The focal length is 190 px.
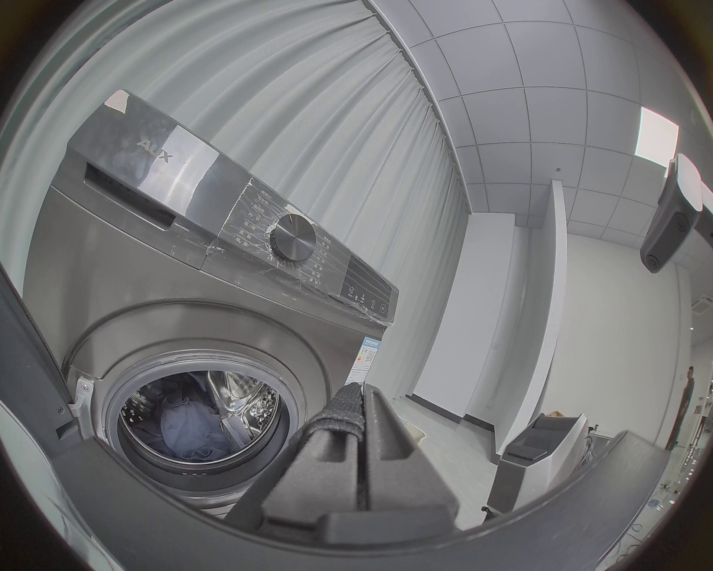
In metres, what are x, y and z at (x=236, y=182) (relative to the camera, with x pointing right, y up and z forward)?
(-0.133, 0.113, 0.178)

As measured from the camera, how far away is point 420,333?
1947 mm

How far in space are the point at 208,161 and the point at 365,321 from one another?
0.343 m

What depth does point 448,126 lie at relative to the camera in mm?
1640

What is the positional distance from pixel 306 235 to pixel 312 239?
11mm

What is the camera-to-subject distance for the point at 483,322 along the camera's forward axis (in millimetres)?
2107

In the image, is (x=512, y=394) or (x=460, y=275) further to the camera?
(x=460, y=275)

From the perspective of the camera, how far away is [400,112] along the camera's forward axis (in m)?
1.156

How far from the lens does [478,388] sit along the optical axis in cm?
194.4

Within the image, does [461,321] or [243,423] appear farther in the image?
[461,321]

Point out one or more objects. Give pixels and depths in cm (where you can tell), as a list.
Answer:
- washing machine (186, 297): 16.3 cm
- blue clothes (189, 432)
- white tiled ceiling (558, 90)
- curtains (298, 111): 67.0 cm
- garment (342, 413)

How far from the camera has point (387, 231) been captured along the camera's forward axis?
4.104ft

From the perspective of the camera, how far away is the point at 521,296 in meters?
2.054

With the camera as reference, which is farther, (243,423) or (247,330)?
(243,423)

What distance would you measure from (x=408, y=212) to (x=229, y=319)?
1447 mm

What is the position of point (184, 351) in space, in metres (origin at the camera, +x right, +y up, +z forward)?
(-0.200, -0.078, 0.171)

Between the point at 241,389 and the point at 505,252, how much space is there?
309.1cm

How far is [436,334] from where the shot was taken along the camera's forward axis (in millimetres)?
2362
